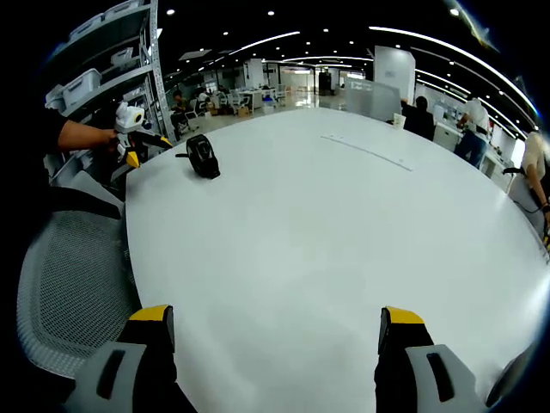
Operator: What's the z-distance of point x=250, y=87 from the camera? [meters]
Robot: approx. 4.517 m
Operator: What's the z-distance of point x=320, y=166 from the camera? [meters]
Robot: approx. 0.362 m
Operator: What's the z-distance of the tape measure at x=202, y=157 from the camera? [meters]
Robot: approx. 0.352 m
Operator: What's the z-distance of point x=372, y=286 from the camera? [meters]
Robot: approx. 0.176 m
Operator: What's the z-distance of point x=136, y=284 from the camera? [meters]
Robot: approx. 0.187 m
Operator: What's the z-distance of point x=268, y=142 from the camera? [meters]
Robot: approx. 0.482 m
